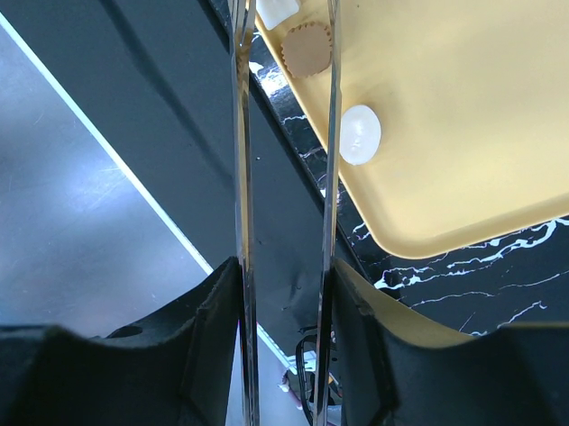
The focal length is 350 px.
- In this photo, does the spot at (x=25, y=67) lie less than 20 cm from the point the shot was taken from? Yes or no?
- no
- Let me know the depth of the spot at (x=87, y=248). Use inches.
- approximately 13.2 in
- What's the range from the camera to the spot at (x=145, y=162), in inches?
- approximately 10.8 in
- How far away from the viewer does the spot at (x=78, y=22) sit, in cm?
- approximately 22.4 cm
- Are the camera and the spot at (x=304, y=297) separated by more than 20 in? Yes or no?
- no
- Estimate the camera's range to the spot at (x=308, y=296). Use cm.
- approximately 32.9 cm
